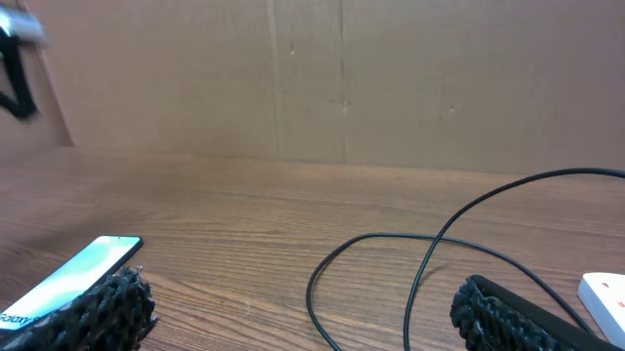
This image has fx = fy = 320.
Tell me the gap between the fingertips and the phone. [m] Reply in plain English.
It measures 0.418 m.
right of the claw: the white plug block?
yes
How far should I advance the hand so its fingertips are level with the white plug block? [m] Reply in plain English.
That'd be 0.148 m.
